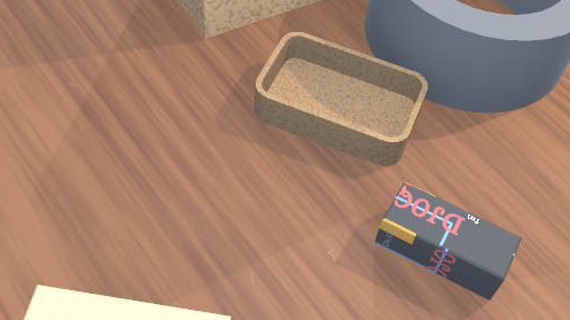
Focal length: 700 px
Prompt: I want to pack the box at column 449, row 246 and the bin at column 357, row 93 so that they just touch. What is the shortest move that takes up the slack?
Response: 2.2 centimeters

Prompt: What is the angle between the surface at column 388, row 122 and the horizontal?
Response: 0 deg

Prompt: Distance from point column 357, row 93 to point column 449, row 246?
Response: 10.0 centimeters

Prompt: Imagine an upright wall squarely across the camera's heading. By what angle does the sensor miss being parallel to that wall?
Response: 53 deg

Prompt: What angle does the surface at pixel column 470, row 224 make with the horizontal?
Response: 0 deg

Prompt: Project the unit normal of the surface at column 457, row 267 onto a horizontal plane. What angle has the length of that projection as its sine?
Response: 90 deg

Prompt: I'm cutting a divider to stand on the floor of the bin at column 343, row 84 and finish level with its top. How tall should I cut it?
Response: 1.5 centimeters

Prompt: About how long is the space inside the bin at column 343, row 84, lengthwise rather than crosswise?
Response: 6.8 centimeters

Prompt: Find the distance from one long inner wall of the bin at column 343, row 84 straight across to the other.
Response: 4.1 centimeters

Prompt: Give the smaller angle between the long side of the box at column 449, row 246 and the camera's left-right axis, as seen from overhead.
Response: 29 deg

